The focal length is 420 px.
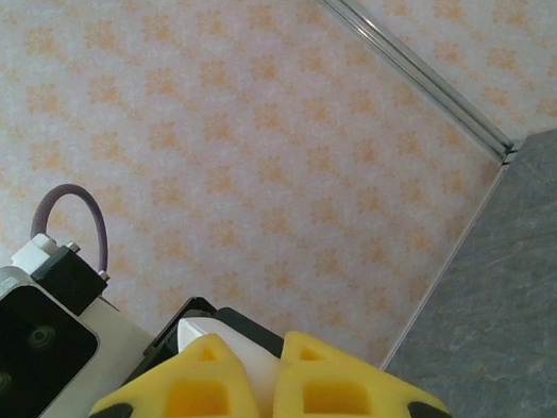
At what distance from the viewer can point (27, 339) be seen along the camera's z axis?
5.27 inches

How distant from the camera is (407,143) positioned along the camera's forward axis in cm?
81.9

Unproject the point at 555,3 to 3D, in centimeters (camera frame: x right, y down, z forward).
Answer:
(37.1, -27.5, 55.5)

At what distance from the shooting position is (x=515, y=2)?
0.59 m

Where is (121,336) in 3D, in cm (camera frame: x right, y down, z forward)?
(-6.6, 5.4, 17.4)

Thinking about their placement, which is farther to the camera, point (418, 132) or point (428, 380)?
point (418, 132)

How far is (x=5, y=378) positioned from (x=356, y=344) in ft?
2.36

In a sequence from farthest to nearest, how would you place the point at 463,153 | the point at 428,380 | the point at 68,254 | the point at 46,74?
the point at 463,153
the point at 46,74
the point at 428,380
the point at 68,254

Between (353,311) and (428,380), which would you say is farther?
(353,311)

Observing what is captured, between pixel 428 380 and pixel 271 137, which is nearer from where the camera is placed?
pixel 428 380

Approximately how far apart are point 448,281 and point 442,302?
4.3cm

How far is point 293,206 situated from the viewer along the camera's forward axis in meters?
0.76

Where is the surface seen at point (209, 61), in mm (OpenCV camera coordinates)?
(-122, -263, 729)

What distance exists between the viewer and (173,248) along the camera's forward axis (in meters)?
0.71

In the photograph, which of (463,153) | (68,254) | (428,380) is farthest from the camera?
(463,153)

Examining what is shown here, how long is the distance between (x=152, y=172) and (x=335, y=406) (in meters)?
0.67

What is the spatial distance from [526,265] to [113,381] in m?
0.58

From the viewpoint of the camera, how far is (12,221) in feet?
2.12

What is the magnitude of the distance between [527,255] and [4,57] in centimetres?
85.3

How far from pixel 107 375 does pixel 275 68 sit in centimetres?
67.6

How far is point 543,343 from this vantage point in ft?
1.60

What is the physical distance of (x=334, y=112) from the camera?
784 millimetres

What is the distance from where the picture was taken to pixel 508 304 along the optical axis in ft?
1.85
